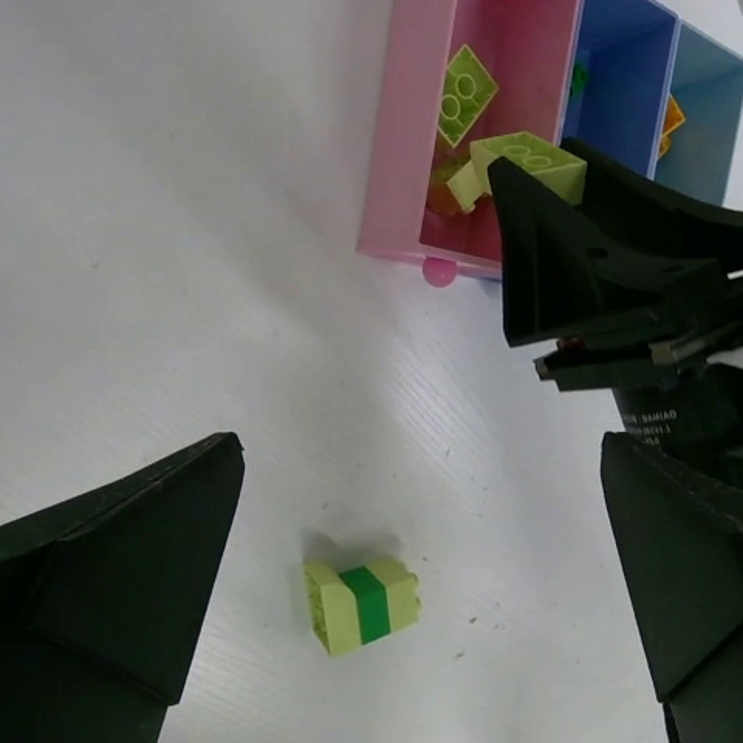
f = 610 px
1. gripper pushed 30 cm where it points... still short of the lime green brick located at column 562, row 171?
no
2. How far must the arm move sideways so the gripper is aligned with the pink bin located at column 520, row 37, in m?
right 0.053
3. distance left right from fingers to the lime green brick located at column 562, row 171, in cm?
right 5.7
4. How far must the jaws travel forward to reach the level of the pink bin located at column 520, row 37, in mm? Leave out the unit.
290
